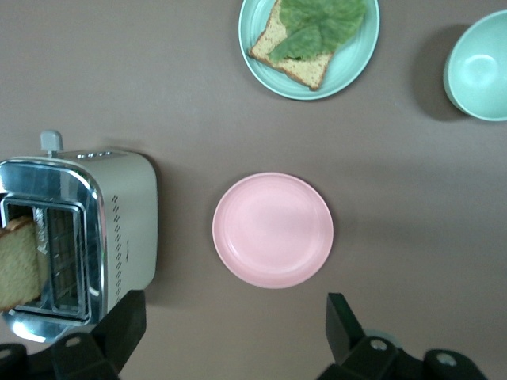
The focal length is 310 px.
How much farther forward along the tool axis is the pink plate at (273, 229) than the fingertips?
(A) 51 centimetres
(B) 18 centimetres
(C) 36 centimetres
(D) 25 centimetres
C
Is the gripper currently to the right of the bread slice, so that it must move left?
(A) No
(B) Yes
B
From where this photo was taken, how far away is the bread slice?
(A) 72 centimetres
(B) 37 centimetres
B
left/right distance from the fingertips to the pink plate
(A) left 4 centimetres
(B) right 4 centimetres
B
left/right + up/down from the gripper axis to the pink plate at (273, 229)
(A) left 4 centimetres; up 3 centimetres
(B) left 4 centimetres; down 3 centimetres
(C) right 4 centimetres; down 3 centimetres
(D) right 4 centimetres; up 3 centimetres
C
